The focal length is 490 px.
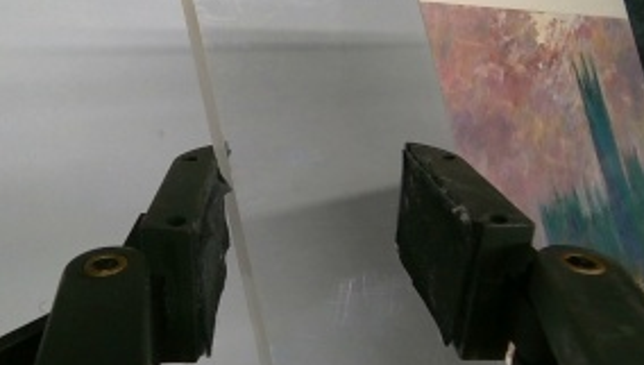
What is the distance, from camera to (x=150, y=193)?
19.1 centimetres

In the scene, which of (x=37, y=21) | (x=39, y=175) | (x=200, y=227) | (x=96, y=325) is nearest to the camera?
(x=96, y=325)

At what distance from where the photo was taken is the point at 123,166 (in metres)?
0.189

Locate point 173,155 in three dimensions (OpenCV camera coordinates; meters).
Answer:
(-0.063, -0.011, 0.202)

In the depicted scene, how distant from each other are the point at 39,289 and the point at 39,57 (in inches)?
3.65

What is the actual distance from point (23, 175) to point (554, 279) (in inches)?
6.66

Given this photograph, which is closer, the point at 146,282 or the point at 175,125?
the point at 146,282

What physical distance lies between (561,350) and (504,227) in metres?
0.019

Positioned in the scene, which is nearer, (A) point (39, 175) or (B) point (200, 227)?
(B) point (200, 227)

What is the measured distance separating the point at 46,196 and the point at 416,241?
0.445ft

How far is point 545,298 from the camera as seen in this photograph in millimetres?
74

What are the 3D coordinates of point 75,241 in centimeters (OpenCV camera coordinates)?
(-8.8, 2.1, 16.8)

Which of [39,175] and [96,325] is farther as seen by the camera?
[39,175]

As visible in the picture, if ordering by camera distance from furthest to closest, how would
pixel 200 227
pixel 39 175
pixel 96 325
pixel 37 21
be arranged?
1. pixel 37 21
2. pixel 39 175
3. pixel 200 227
4. pixel 96 325

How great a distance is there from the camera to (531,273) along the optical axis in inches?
3.13

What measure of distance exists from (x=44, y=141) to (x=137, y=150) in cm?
3.4

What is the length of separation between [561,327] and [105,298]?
0.061 m

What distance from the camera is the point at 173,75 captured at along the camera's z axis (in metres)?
0.218

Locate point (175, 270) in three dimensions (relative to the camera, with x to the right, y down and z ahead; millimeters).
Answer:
(-24, 14, 77)

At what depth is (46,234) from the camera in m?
0.164

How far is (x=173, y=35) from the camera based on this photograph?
22.7 cm

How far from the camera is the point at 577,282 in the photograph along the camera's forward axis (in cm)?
7.3

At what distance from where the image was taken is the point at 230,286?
0.637ft
